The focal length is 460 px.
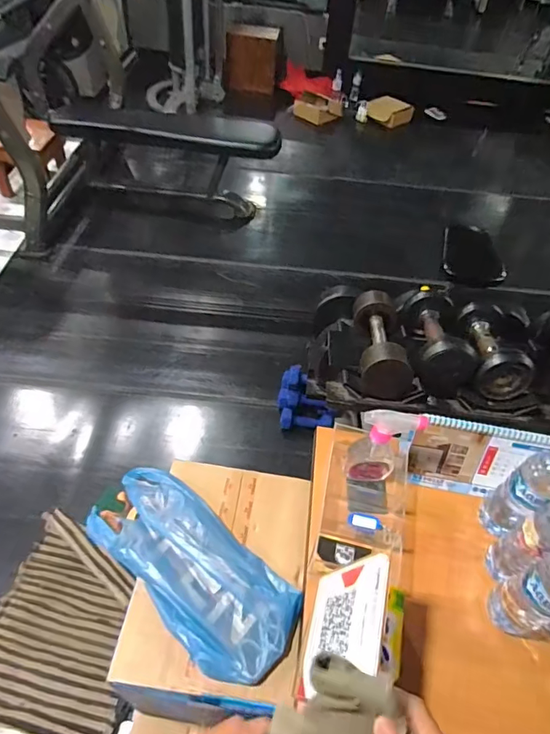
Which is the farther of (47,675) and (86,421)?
(86,421)

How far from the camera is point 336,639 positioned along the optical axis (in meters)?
0.553

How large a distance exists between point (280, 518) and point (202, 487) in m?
0.157

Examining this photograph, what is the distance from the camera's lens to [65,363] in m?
2.122

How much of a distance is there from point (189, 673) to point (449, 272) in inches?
68.19

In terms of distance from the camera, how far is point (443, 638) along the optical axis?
2.192 ft

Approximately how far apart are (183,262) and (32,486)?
4.687 feet

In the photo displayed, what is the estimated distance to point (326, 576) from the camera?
2.147 ft

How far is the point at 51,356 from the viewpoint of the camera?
7.015 ft

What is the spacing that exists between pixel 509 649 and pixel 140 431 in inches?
56.02

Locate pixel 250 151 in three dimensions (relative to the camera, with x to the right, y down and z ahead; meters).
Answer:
(-0.144, -1.239, 2.649)

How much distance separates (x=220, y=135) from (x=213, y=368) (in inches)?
56.25

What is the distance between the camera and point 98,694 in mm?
1246

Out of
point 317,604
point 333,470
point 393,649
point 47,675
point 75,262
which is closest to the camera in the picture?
point 393,649

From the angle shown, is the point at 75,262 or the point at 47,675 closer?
the point at 47,675

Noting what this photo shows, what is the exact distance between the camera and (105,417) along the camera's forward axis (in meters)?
2.017

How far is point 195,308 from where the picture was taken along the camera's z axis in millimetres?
2621

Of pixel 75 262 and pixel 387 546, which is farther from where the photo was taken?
pixel 75 262

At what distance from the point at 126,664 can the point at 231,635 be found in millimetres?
155

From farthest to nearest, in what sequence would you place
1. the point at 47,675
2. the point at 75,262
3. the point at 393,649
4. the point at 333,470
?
1. the point at 75,262
2. the point at 47,675
3. the point at 333,470
4. the point at 393,649

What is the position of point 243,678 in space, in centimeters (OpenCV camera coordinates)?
(-4.4, 43.5, 64.2)

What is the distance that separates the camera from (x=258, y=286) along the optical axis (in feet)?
8.447

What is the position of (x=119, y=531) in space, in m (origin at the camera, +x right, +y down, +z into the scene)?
(-0.243, 0.258, 0.720)
